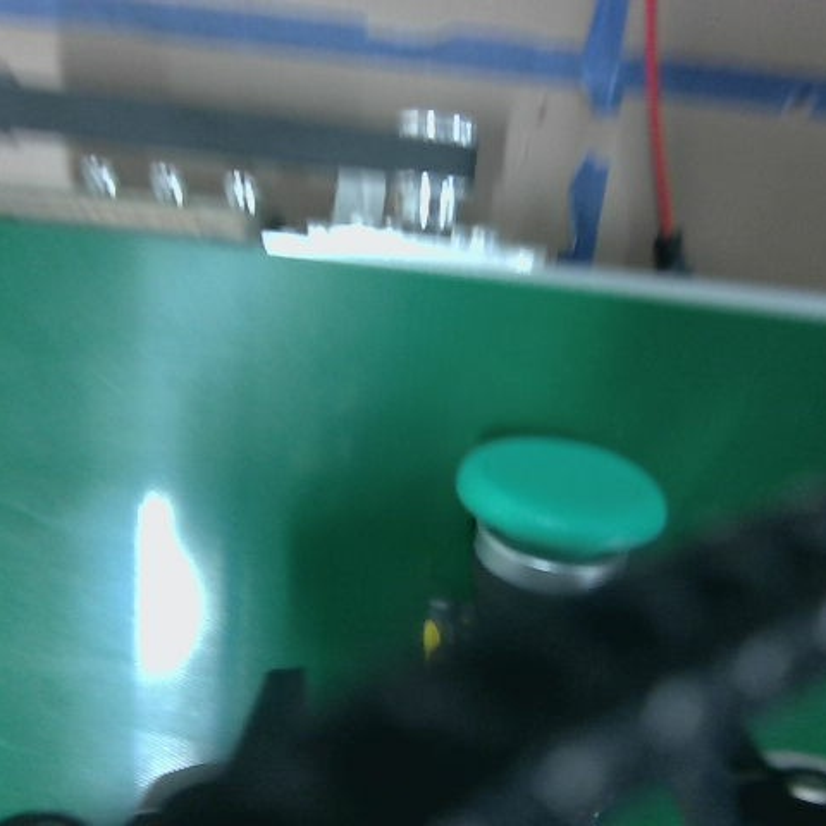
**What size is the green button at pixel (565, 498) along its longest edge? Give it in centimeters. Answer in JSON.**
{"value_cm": 4.2}

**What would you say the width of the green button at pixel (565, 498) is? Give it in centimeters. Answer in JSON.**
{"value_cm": 2.4}

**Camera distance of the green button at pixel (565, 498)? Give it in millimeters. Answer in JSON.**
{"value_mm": 159}

